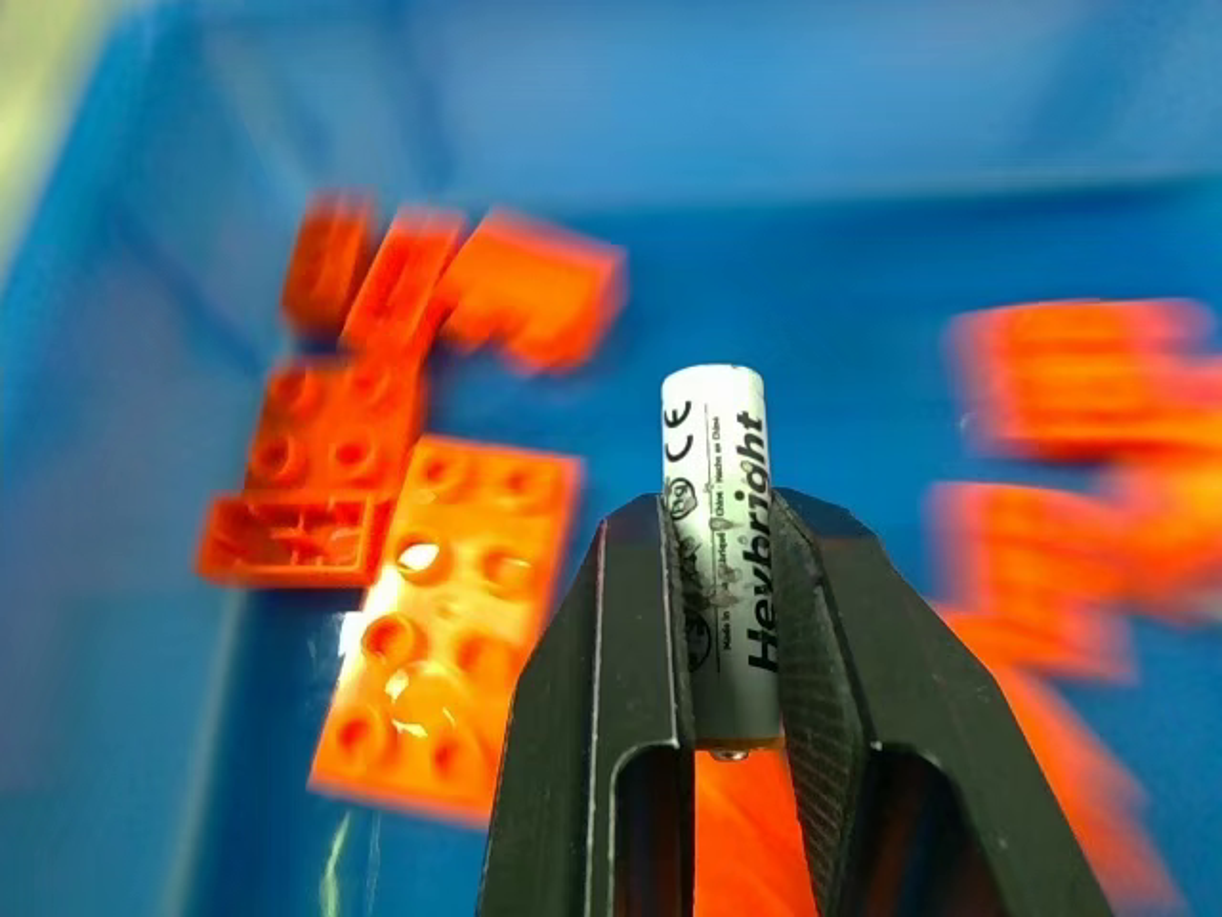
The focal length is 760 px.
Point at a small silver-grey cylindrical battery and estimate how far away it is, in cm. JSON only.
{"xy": [718, 533], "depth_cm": 9.3}
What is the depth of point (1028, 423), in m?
0.152
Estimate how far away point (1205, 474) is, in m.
0.144
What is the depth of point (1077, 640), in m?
0.133
